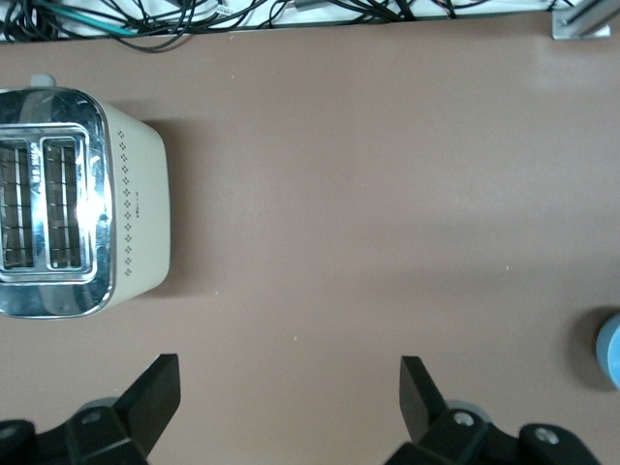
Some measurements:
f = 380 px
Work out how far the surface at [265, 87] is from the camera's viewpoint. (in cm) 56.0
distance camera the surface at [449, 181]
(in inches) 22.1
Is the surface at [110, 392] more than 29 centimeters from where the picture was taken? yes
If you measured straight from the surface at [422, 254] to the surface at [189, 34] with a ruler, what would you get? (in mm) 482
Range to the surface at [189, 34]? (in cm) 55.8
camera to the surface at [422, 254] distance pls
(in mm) 568
